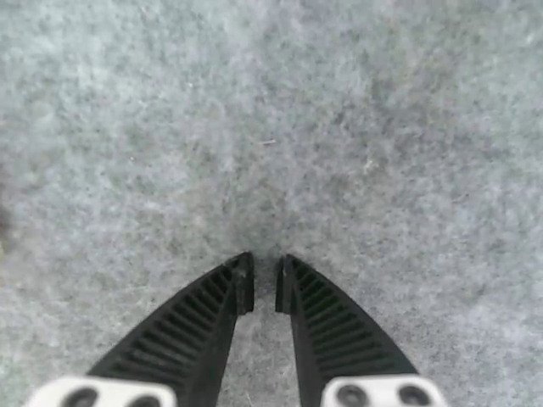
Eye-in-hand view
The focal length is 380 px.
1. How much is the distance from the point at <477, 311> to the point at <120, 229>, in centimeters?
Around 12.0 cm.
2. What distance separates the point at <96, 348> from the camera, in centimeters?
The camera is 12.8 cm from the point at <96, 348>.
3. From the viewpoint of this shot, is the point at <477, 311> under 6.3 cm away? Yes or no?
No.
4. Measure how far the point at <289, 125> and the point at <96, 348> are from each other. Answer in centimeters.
9.6 cm
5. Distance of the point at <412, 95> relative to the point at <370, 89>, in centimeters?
About 1.3 cm, straight-line.
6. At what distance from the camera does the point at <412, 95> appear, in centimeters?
Approximately 11.3 cm.
